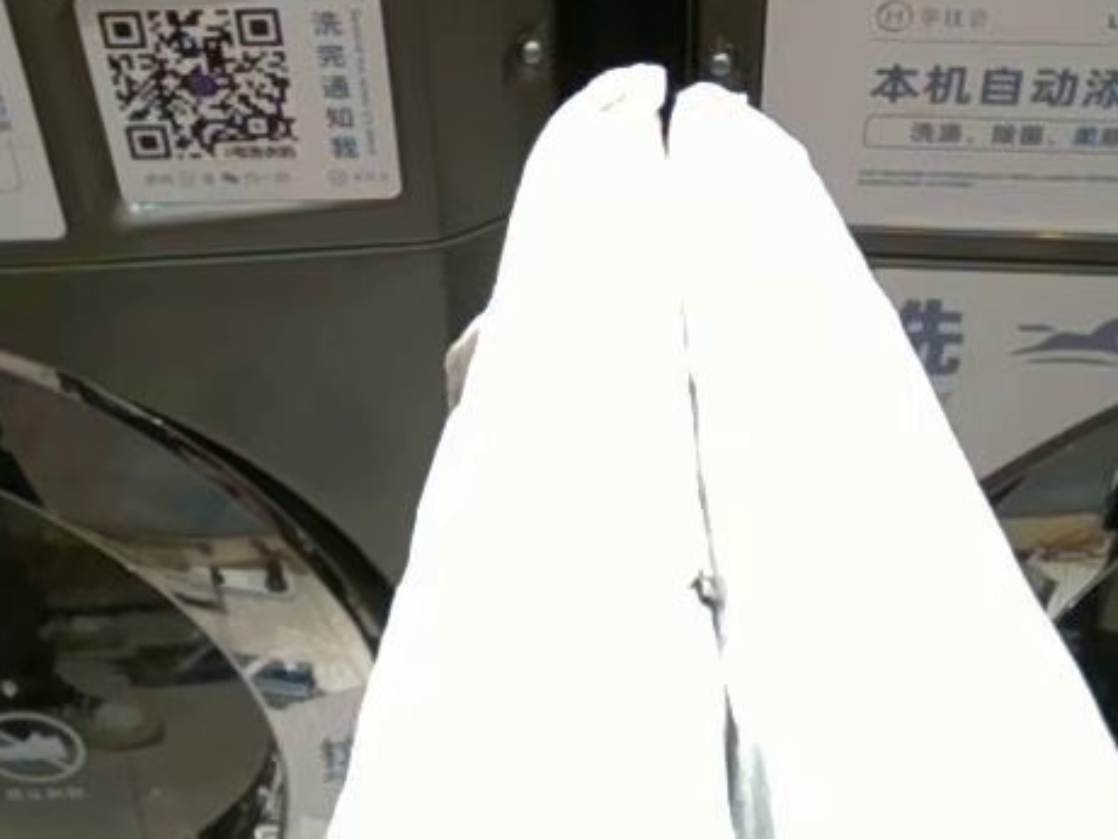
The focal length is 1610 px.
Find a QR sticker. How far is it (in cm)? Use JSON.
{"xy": [241, 76], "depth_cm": 54.8}
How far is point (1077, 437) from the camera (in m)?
0.630
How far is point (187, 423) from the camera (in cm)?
65.8
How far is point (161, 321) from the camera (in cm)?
61.9
